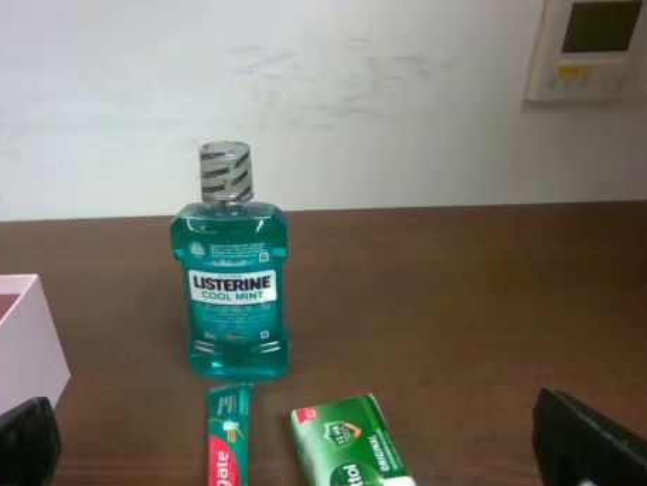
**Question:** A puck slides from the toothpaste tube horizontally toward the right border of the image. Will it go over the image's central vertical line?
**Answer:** yes

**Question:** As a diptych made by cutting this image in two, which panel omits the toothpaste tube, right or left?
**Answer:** right

